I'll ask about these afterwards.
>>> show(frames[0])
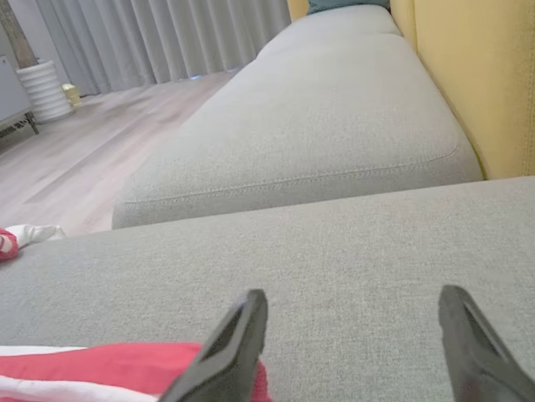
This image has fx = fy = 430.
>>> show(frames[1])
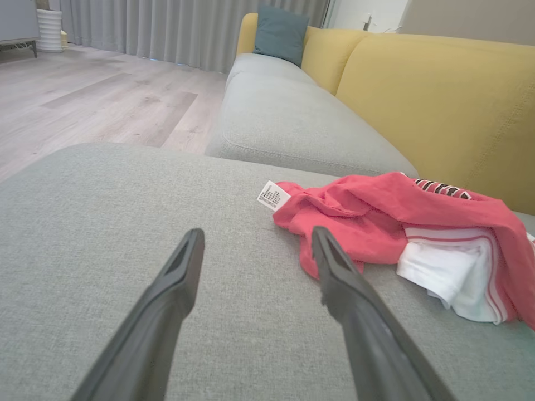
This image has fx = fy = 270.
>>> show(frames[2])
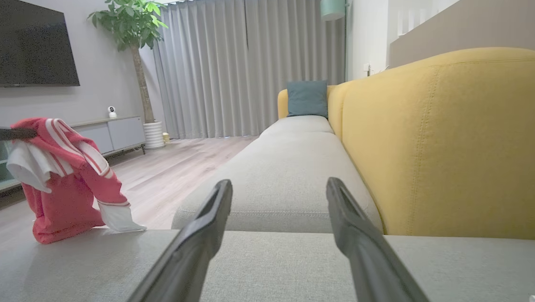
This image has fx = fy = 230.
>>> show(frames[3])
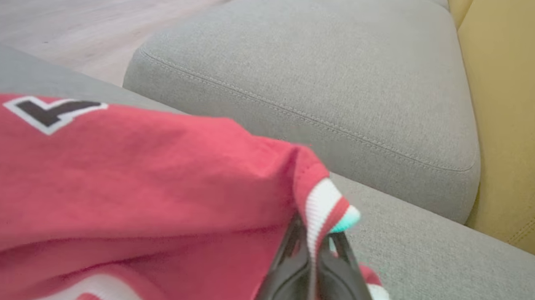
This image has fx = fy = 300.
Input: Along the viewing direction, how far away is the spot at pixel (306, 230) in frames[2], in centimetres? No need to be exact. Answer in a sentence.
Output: It's 54 centimeters away.
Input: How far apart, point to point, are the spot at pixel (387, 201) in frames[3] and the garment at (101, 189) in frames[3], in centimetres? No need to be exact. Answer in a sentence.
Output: That's roughly 23 centimeters.
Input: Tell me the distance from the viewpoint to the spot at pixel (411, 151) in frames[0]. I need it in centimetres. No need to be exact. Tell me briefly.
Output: About 58 centimeters from the camera.
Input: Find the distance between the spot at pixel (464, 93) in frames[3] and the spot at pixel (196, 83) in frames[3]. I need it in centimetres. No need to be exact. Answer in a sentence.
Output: It's about 47 centimeters.
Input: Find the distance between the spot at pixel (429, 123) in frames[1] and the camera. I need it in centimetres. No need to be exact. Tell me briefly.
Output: Close to 79 centimeters.
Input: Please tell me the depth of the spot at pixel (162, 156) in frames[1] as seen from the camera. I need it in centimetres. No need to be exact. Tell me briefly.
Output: Maybe 42 centimeters.
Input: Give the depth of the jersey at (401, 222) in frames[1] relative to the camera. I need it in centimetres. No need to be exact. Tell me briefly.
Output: Looks like 31 centimeters.
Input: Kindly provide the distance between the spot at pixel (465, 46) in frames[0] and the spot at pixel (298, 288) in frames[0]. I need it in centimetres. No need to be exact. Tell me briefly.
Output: approx 56 centimeters
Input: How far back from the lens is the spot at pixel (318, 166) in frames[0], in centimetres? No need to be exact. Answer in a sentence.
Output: I'd say 60 centimeters.
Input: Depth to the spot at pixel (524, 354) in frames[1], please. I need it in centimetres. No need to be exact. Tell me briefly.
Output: Roughly 23 centimeters.
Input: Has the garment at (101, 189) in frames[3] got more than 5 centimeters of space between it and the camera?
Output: Yes
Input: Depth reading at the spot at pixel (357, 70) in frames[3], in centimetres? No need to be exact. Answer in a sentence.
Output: I'd say 47 centimeters.
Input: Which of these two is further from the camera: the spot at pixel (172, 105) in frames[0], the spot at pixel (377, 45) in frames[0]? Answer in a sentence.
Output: The spot at pixel (172, 105) in frames[0] is farther.
